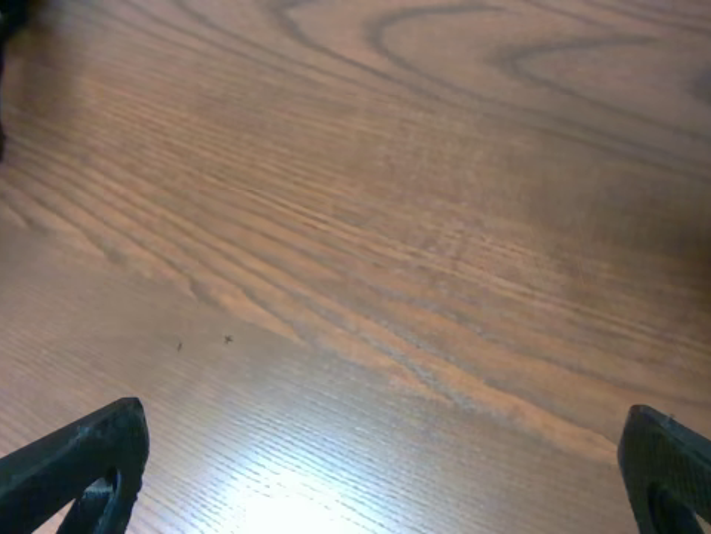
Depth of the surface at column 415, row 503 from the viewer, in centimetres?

29.4cm

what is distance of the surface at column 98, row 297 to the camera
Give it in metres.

0.385m

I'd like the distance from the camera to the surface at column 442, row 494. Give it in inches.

11.5in

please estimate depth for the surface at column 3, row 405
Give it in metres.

0.383m

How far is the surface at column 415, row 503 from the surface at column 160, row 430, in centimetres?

18.4cm

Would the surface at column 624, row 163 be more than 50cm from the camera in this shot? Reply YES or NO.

NO

